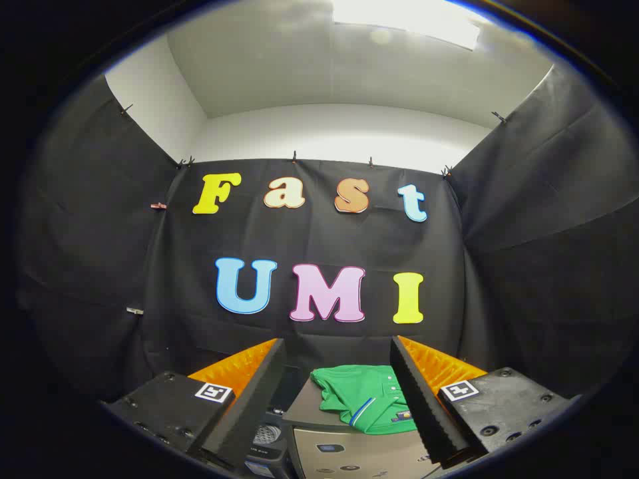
What's the depth of the spot at (437, 360) in this frame?
Answer:
It's roughly 3.6 inches from the lens.
What's the depth of the spot at (247, 94) in this frame?
Answer:
It's roughly 74.6 inches from the lens.
What's the depth of the folded green shirt at pixel (365, 397) in this frame?
Answer:
It's roughly 11.9 inches from the lens.
What's the depth of the spot at (443, 362) in this frame?
Answer:
It's roughly 3.4 inches from the lens.
What's the depth of the spot at (278, 314) in this frame?
Answer:
It's roughly 38.0 inches from the lens.
What's the depth of the spot at (390, 391) in this frame?
Answer:
It's roughly 12.3 inches from the lens.
Depth check: which is nearer the camera, the spot at (449, 134) or the spot at (336, 163)?
Answer:
The spot at (336, 163) is nearer.
Between the spot at (278, 314) and the folded green shirt at pixel (365, 397), how far is it?
Answer:
roughly 28.4 inches
